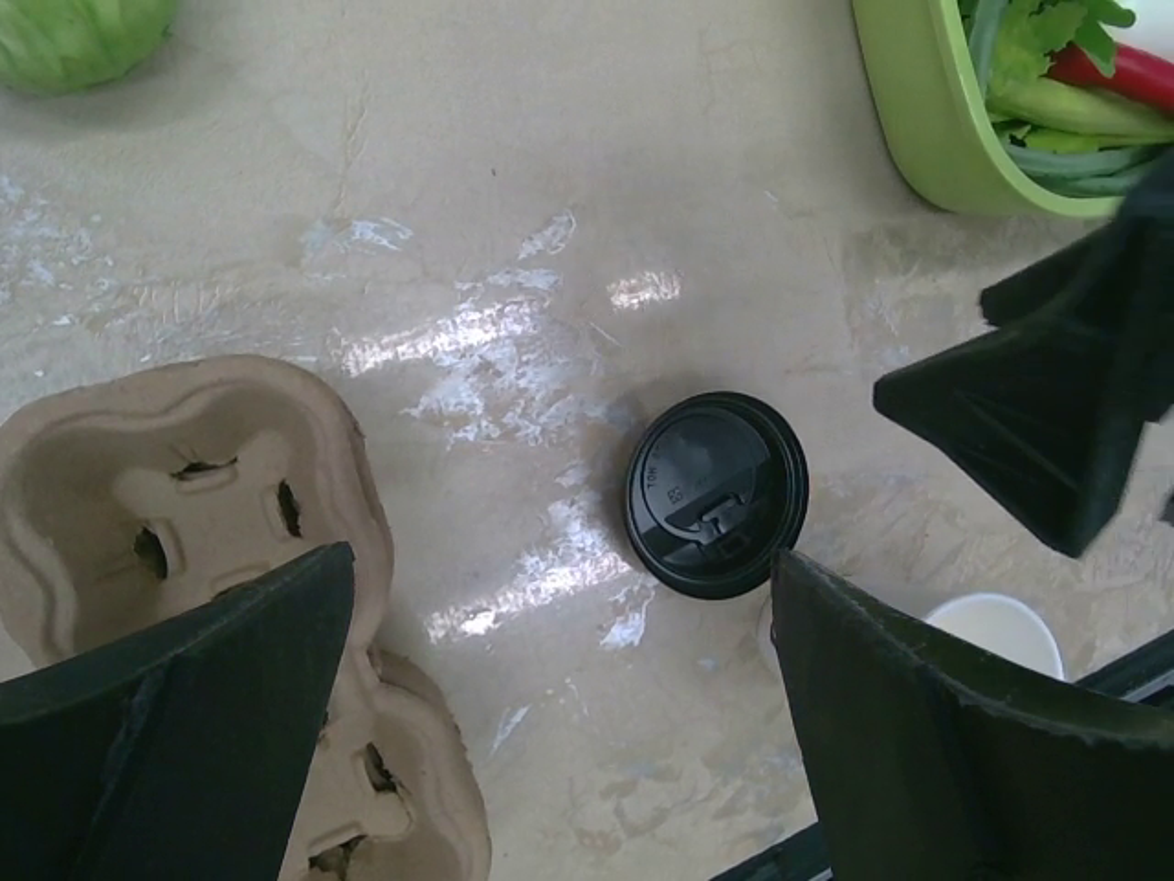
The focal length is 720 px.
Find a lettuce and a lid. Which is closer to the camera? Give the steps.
Lettuce: pixel (74, 28), depth ≈ 21.8 cm
Lid: pixel (718, 490), depth ≈ 34.3 cm
Depths: 21.8 < 34.3
Answer: lettuce
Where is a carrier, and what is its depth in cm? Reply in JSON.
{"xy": [202, 478], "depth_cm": 24.8}
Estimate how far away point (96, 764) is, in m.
0.071
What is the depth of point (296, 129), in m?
0.291
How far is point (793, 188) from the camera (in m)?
0.364
